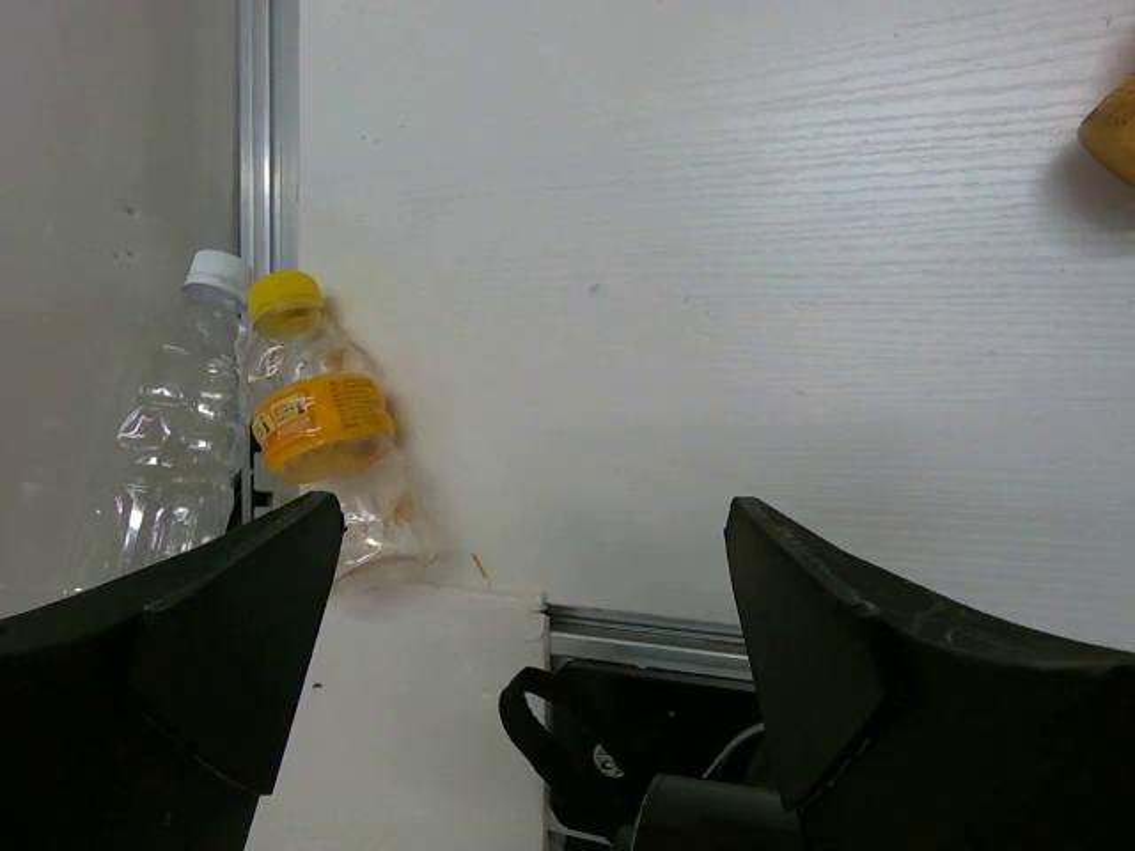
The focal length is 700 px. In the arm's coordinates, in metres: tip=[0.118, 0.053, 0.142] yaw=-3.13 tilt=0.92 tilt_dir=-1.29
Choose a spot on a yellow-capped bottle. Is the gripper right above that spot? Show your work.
Yellow-capped bottle: pixel (328, 444)
Going straight down, the gripper lands at: (658, 471)
Error right in the image: about -0.128 m
Error up in the image: about 0.010 m
Image right, in the arm's axes = (cos(yaw), sin(yaw)) = (cos(-3.13), sin(-3.13)) = (-1.000, -0.012)
Image up, in the arm's axes = (-sin(yaw), cos(yaw)) = (0.012, -1.000)
Move = error right * image right + error up * image up = -0.128 * (-1.000, -0.012) + 0.010 * (0.012, -1.000) = (0.128, -0.008) m
Goal = tip + move = (0.118, 0.053) + (0.128, -0.008) = (0.246, 0.045) m
Length of the move = sqrt(0.128^2 + (-0.008)^2) = 0.128 m
Lined up (within 0.02 m)? 0.128 >= 0.02, so no
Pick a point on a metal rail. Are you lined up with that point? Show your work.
Metal rail: pixel (266, 160)
Going straight down, the gripper lands at: (658, 471)
Error right in the image: about -0.222 m
Error up in the image: about 0.163 m
Image right, in the arm's axes = (cos(yaw), sin(yaw)) = (cos(-3.13), sin(-3.13)) = (-1.000, -0.012)
Image up, in the arm's axes = (-sin(yaw), cos(yaw)) = (0.012, -1.000)
Move = error right * image right + error up * image up = -0.222 * (-1.000, -0.012) + 0.163 * (0.012, -1.000) = (0.224, -0.160) m
Goal = tip + move = (0.118, 0.053) + (0.224, -0.160) = (0.342, -0.107) m
Length of the move = sqrt(0.224^2 + (-0.160)^2) = 0.275 m
Lined up (within 0.02 m)? 0.275 >= 0.02, so no
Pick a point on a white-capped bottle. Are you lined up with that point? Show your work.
White-capped bottle: pixel (178, 426)
Going straight down, the gripper lands at: (658, 471)
Error right in the image: about -0.273 m
Error up in the image: about 0.017 m
Image right, in the arm's axes = (cos(yaw), sin(yaw)) = (cos(-3.13), sin(-3.13)) = (-1.000, -0.012)
Image up, in the arm's axes = (-sin(yaw), cos(yaw)) = (0.012, -1.000)
Move = error right * image right + error up * image up = -0.273 * (-1.000, -0.012) + 0.017 * (0.012, -1.000) = (0.273, -0.014) m
Goal = tip + move = (0.118, 0.053) + (0.273, -0.014) = (0.391, 0.039) m
Length of the move = sqrt(0.273^2 + (-0.014)^2) = 0.273 m
Lined up (within 0.02 m)? 0.273 >= 0.02, so no
